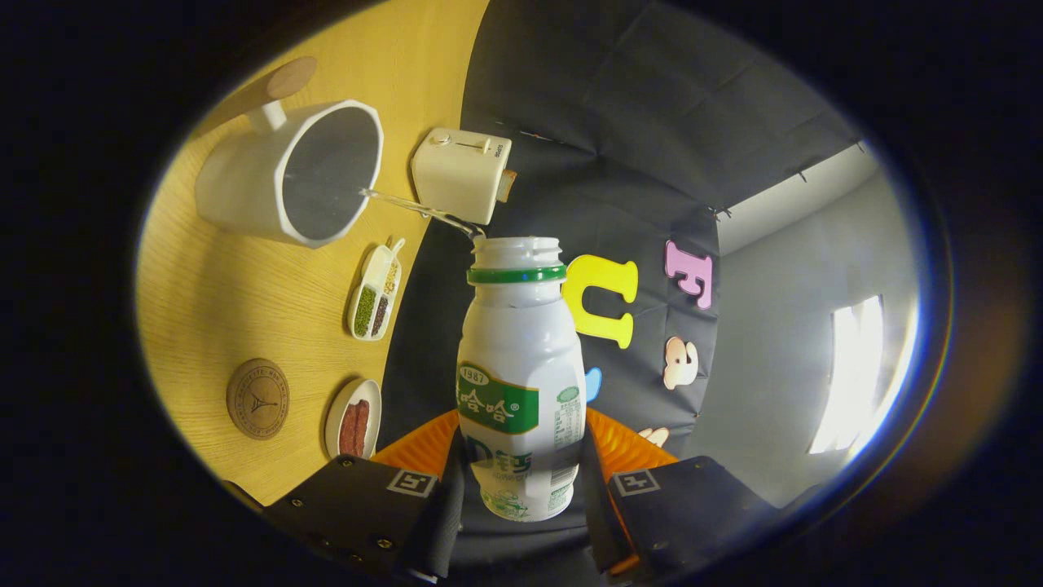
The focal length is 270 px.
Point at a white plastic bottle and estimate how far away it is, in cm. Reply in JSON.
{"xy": [519, 359], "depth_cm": 8.7}
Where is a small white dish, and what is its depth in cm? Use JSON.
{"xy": [360, 390], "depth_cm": 39.6}
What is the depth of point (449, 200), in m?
0.528
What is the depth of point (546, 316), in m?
0.092
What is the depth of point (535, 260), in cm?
9.1
